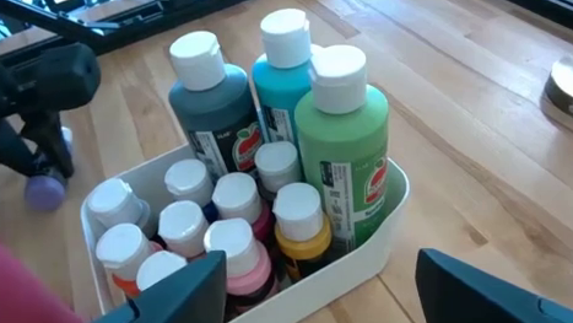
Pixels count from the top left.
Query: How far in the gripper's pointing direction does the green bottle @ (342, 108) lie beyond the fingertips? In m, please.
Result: about 0.102 m
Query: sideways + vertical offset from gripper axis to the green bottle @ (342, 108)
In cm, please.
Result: right 1.3 cm, then up 2.9 cm
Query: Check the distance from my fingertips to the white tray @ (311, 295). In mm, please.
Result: about 158 mm
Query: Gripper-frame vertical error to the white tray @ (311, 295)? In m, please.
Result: down 0.093 m
